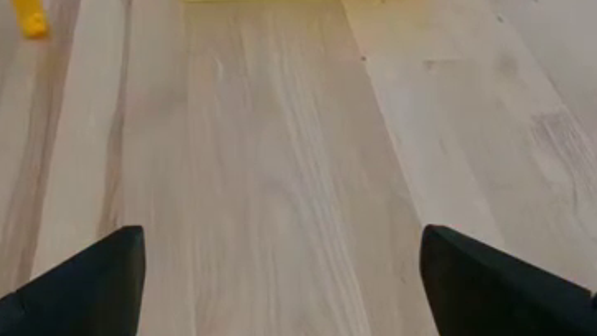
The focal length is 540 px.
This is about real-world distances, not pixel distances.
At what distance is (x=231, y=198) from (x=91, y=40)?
0.197 metres

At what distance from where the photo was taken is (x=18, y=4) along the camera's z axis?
39.0 centimetres

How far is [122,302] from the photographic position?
87mm

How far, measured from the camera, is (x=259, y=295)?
300 millimetres

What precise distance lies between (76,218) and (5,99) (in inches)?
5.00

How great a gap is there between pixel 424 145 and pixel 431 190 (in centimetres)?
3.9

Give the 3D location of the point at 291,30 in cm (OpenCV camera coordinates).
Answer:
(-0.8, -11.7, 45.2)

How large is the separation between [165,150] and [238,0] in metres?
0.183

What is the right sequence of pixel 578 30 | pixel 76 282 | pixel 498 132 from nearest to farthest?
1. pixel 76 282
2. pixel 498 132
3. pixel 578 30

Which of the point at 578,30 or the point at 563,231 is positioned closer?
the point at 563,231

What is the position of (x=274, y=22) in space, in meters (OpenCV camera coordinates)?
(-0.022, -0.126, 0.456)

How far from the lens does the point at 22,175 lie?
1.086ft

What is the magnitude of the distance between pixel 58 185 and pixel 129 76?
4.32 inches

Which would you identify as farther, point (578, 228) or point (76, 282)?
point (578, 228)

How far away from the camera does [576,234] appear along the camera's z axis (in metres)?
0.349

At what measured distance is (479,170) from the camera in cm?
37.4

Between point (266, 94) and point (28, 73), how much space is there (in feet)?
0.611

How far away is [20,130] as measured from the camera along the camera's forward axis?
0.355 m

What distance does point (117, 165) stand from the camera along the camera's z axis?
344 millimetres

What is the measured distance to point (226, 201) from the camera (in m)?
0.336

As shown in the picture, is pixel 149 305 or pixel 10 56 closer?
pixel 149 305

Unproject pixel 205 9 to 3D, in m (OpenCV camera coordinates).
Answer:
(-0.083, -0.141, 0.460)

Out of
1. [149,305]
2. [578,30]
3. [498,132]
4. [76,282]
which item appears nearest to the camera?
[76,282]
